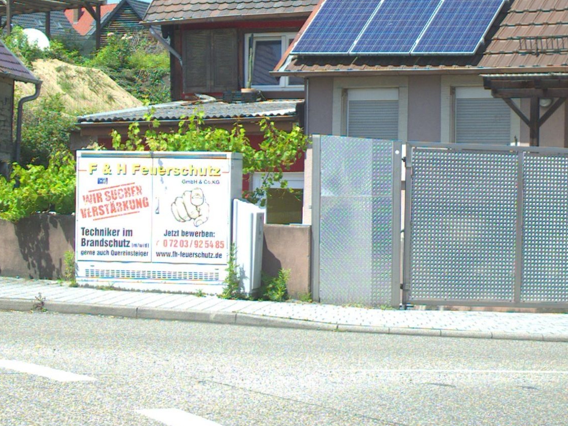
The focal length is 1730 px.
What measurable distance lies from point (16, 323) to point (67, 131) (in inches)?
807

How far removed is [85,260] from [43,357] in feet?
21.2

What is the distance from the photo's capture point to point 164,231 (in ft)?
63.2

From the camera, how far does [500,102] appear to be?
972 inches

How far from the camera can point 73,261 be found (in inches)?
793

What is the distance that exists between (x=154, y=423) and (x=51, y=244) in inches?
429

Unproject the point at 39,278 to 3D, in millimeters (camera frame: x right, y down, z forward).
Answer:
(-2862, 755, 20246)

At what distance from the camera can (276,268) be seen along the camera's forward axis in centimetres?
1953

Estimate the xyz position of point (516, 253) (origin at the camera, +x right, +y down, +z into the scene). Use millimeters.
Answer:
(2649, 464, 19732)

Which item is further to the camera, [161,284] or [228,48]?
[228,48]

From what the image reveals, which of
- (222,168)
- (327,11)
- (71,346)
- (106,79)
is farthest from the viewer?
(106,79)

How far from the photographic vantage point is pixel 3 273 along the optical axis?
20.4m

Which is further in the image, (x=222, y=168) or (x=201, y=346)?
(x=222, y=168)

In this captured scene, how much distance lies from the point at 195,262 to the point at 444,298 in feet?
9.41

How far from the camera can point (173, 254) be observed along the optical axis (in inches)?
756

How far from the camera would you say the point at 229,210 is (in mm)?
19077

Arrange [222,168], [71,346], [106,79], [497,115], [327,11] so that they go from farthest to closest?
[106,79], [327,11], [497,115], [222,168], [71,346]

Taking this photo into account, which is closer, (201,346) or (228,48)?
(201,346)

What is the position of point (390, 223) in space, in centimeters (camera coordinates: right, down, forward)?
(119, 12, 1939)

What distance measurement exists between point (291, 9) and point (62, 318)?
43.7 feet

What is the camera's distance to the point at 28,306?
17.6 metres

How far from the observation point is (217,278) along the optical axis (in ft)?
62.7

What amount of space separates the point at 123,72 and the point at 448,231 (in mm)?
30254
